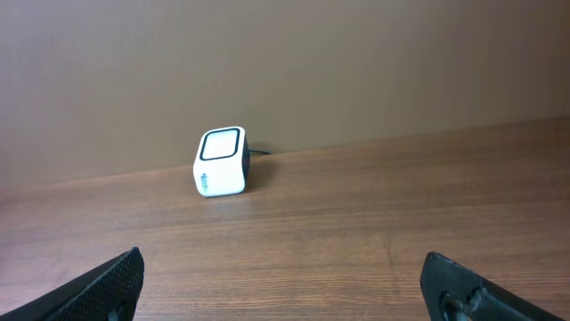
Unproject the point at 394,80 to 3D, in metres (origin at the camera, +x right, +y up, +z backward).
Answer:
(0.216, 0.151, -0.553)

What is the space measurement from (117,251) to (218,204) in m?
0.164

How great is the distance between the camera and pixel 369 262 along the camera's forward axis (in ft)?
1.061

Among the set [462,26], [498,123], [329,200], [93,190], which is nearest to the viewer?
[329,200]

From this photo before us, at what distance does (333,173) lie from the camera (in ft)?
1.701

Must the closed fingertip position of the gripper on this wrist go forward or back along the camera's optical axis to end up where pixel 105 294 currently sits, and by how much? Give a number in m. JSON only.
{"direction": "back", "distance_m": 0.019}

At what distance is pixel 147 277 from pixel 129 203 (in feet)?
0.770

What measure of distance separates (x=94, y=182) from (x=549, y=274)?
2.674 feet

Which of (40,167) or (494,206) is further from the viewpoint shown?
(40,167)

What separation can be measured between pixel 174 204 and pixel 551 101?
73.3 centimetres

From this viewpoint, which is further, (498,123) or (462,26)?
(498,123)

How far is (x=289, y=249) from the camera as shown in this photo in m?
0.367

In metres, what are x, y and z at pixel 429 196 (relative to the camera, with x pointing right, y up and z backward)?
(0.209, -0.053, -0.409)

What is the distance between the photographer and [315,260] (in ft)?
1.116

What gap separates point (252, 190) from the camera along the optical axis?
0.518m

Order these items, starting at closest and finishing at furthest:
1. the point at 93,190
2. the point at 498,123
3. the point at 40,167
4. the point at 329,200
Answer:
1. the point at 329,200
2. the point at 498,123
3. the point at 93,190
4. the point at 40,167

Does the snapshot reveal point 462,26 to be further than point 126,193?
No

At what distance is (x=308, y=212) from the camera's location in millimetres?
428

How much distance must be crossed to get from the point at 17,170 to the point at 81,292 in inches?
36.09

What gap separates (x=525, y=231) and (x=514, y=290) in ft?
0.303

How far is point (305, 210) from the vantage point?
43.4 centimetres

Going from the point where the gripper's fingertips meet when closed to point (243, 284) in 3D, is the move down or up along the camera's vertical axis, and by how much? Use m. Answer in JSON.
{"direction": "down", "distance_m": 0.108}

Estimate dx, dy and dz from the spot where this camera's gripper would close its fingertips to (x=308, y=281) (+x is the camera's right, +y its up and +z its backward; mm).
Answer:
(29, -98, -221)

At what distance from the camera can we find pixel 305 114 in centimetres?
59.9

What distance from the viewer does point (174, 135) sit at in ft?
2.128

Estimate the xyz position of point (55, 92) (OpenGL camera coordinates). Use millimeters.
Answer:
(-496, 147, -626)

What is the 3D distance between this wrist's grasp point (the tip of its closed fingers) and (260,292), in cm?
24.6
